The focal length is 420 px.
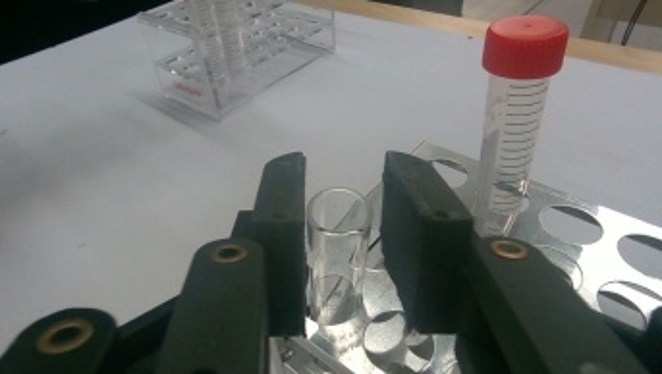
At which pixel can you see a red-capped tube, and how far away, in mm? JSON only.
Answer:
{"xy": [518, 114], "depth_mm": 127}

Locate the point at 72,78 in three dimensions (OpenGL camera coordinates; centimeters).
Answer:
(-26.3, 11.1, -41.5)

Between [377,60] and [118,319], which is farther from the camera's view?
[377,60]

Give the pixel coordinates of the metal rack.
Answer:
(581, 241)

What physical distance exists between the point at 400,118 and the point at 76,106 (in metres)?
0.288

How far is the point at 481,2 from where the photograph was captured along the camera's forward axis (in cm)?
249.7

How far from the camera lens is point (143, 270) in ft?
0.743

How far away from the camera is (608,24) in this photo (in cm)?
134.3

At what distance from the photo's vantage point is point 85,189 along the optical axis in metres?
0.281

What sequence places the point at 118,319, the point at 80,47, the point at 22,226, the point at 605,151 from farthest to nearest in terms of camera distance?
the point at 80,47
the point at 605,151
the point at 22,226
the point at 118,319

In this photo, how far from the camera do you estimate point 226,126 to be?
33.4 centimetres

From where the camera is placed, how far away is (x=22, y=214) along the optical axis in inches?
10.39

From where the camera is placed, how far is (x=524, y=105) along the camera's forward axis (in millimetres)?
125

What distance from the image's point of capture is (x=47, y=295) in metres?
0.215

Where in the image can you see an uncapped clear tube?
[336,251]

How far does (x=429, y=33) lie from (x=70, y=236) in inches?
15.09

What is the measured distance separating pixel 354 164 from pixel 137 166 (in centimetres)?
15.6

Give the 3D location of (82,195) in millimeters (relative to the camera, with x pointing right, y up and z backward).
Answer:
(-169, -6, -276)

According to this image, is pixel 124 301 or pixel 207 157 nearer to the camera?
pixel 124 301

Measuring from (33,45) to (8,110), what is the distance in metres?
0.624
